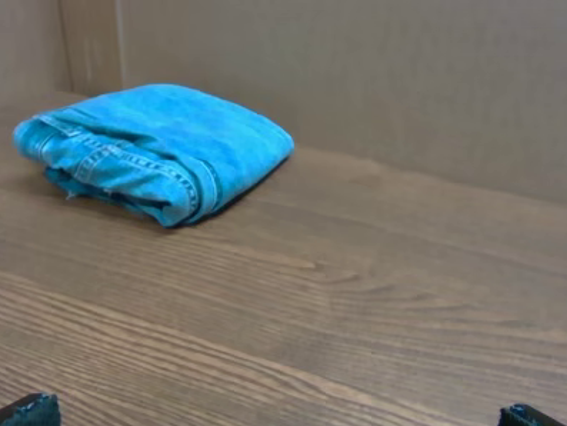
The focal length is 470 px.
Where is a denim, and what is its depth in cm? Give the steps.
Location: (154, 147)
Edge pixels: (40, 112), (256, 182)
Size in pixels = sqrt((256 - 40)^2 + (182 - 112)^2) = 227 px
Real size: about 21.7 cm
Distance from the camera = focal length * real size / size in pixels = 470 * 21.7 / 227 = 44.9 cm
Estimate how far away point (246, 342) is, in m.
0.328
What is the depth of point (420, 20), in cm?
51.2
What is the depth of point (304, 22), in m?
0.548
